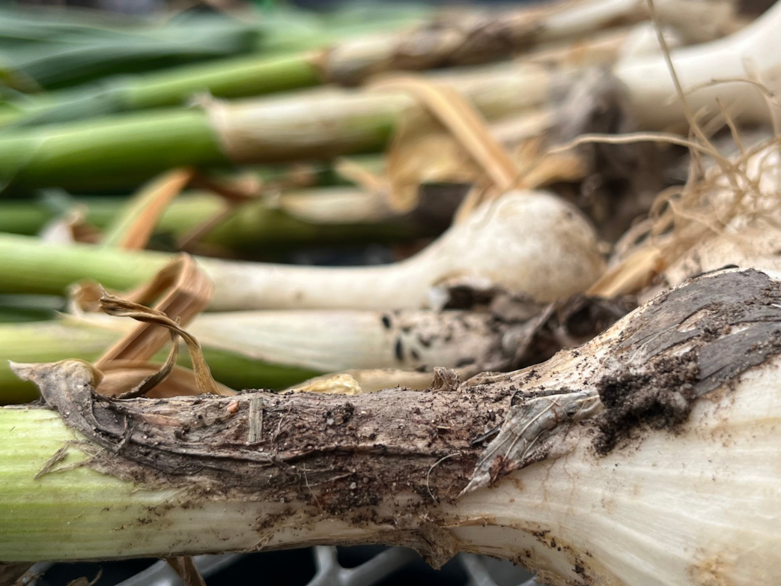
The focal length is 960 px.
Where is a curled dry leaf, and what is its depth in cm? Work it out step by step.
Position in the image: (154, 332)
Edges: (144, 393), (179, 255)
Size in pixels = √((179 - 144)² + (393 - 255)²) = 142 px
Actual size ≈ 3.0 cm
Distance from the camera = focal length × actual size / size in pixels = 960 × 3.0 / 142 = 20.3 cm
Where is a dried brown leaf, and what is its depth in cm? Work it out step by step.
Position in the image: (144, 211)
Edges: (111, 246), (183, 171)
Size in pixels = √((183 - 111)² + (246 - 171)²) = 104 px
Actual size ≈ 3.2 cm
Distance from the camera = focal length × actual size / size in pixels = 960 × 3.2 / 104 = 29.5 cm
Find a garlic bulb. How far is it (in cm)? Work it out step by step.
Position in the image: (462, 254)
Edges: (212, 297), (594, 240)
Size in pixels = √((594 - 212)² + (297 - 240)²) = 386 px
Actual size ≈ 9.9 cm
Distance from the camera = focal length × actual size / size in pixels = 960 × 9.9 / 386 = 24.6 cm
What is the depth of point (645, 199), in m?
0.284
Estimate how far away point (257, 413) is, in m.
0.169
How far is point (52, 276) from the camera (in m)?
0.256
